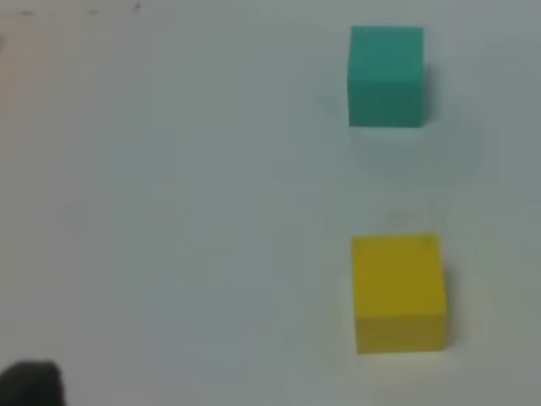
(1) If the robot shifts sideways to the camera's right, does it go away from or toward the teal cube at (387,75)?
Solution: toward
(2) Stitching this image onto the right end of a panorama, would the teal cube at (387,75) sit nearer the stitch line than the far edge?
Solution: no
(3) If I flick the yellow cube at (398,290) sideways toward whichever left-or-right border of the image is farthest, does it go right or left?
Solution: left
